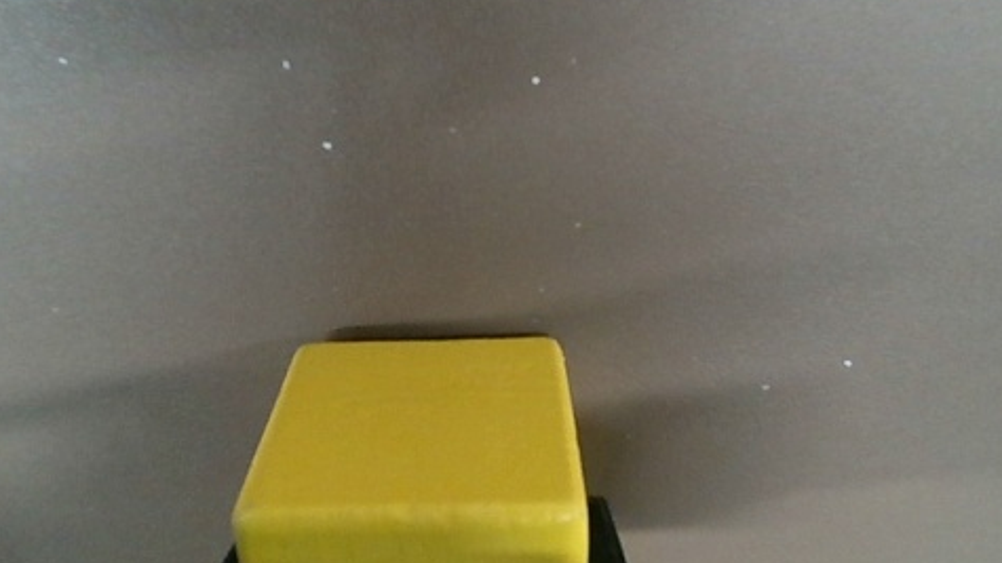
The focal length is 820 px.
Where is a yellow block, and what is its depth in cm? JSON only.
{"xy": [412, 513], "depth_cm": 11.3}
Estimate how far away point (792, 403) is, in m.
0.163
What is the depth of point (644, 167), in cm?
14.6
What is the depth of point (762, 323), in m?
0.156
